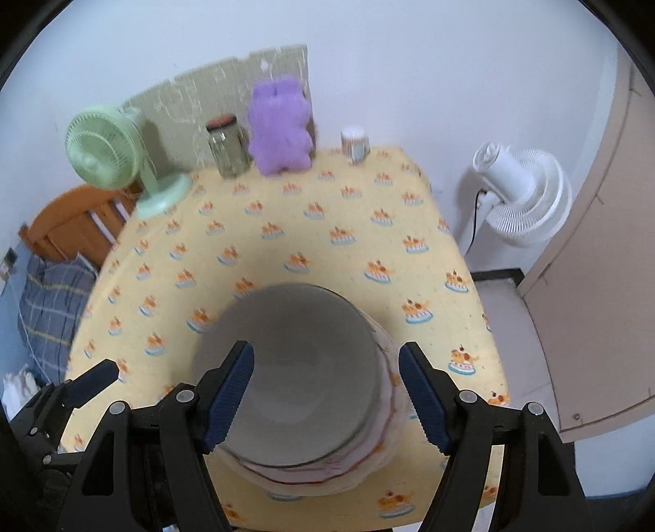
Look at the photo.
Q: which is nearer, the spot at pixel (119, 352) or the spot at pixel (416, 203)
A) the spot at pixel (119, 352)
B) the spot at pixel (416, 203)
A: A) the spot at pixel (119, 352)
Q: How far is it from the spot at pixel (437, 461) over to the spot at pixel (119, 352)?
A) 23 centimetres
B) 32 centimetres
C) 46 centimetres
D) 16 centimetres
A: C) 46 centimetres
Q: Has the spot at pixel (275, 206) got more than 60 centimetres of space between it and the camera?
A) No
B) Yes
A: A) No
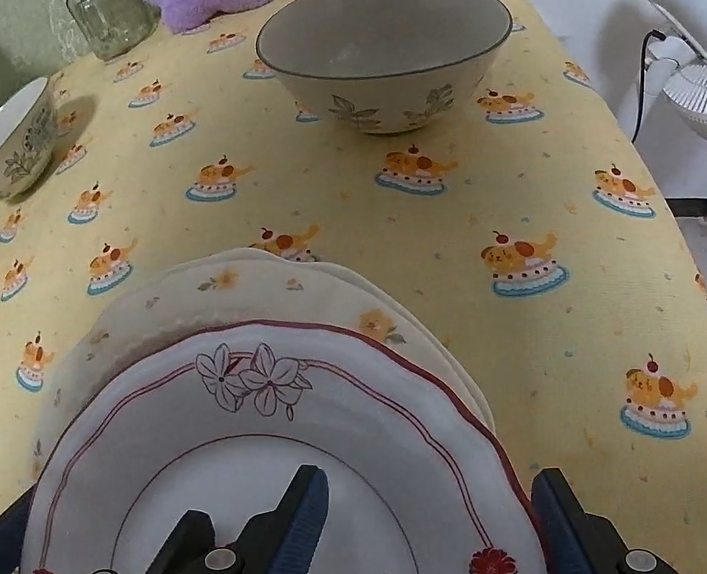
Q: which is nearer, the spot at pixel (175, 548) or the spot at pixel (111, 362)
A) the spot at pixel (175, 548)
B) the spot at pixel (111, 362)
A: A) the spot at pixel (175, 548)
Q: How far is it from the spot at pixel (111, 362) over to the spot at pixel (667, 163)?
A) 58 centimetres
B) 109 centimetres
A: B) 109 centimetres
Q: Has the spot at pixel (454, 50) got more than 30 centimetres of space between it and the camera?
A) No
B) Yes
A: A) No
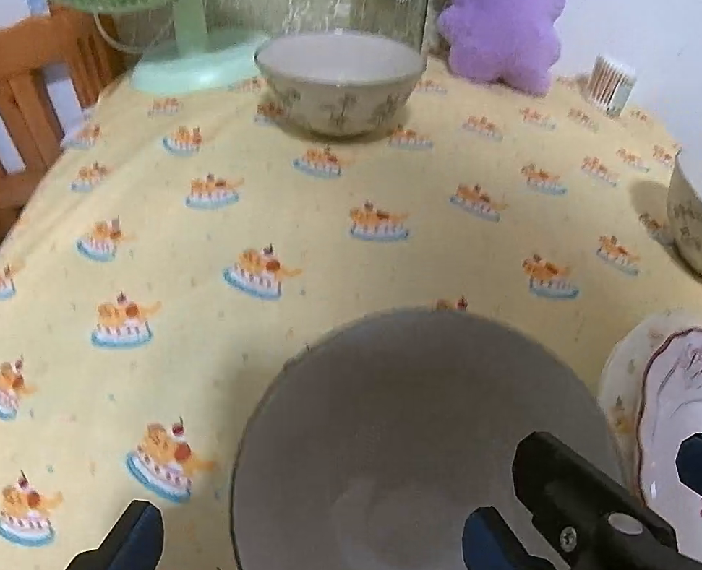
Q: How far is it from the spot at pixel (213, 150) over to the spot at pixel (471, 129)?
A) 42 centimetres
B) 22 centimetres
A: B) 22 centimetres
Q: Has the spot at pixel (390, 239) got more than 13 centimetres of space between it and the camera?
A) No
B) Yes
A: B) Yes
